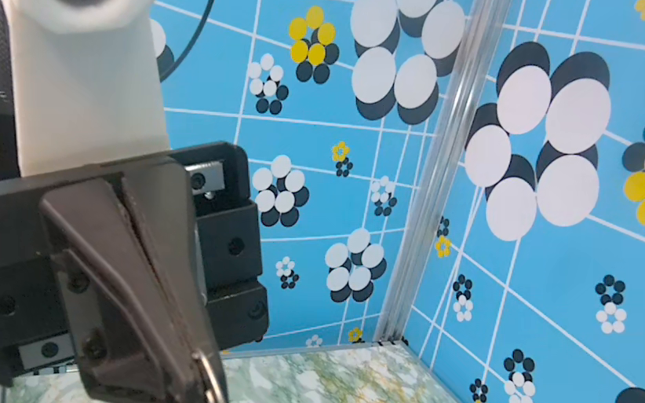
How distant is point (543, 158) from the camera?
0.837 meters

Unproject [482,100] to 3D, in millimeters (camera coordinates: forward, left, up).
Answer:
(944, -247, 144)

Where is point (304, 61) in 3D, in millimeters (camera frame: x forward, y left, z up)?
(810, 31, 184)

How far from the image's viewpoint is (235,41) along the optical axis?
751mm

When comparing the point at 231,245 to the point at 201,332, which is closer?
the point at 201,332

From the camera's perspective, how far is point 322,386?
0.775 m

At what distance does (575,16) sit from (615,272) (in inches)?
12.61

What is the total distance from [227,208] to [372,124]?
0.759m

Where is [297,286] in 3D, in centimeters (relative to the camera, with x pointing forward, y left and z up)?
(96.4, 4.6, -14.9)

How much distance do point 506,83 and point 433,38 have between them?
0.420 ft

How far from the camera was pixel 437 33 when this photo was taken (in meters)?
0.897

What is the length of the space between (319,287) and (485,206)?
306 millimetres

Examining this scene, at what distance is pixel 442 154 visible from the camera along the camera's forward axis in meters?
0.973

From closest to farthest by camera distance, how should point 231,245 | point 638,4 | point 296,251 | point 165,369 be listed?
1. point 165,369
2. point 231,245
3. point 638,4
4. point 296,251

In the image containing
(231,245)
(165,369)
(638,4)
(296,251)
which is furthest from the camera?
(296,251)

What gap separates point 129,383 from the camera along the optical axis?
132mm

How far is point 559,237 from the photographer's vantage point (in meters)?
0.802

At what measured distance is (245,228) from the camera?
16.9cm

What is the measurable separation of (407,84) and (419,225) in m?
0.243

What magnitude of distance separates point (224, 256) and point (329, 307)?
0.877 m

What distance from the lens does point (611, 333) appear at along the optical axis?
728mm

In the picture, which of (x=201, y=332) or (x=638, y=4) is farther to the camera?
(x=638, y=4)

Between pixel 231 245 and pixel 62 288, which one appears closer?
pixel 62 288
